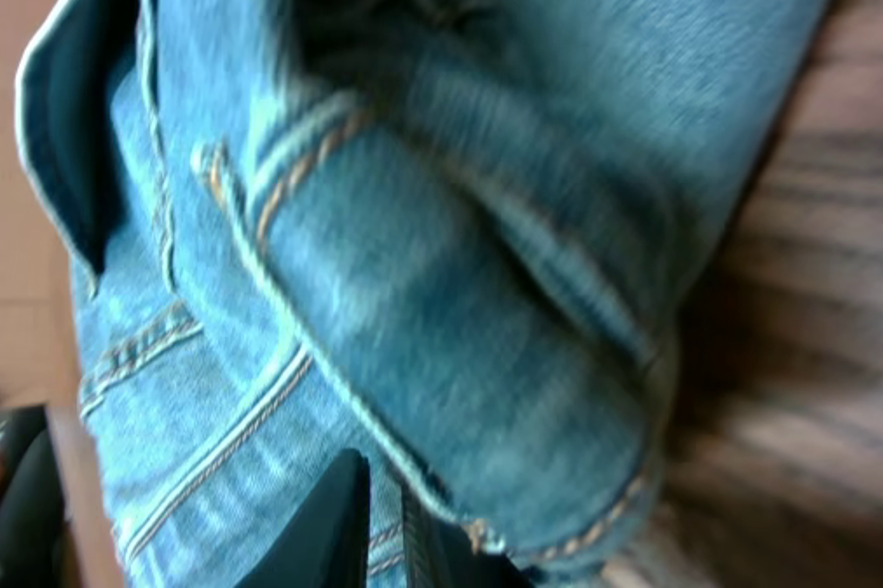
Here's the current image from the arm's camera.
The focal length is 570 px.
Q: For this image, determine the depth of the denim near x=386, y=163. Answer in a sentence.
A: It's about 0.072 m away.
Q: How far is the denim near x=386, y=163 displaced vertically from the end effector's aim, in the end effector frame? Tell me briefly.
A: Should be 0.054 m up.
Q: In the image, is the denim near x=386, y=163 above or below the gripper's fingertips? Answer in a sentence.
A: In the image, the denim near x=386, y=163 is above the gripper's fingertips.
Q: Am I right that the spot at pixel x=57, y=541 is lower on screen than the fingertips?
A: Yes.
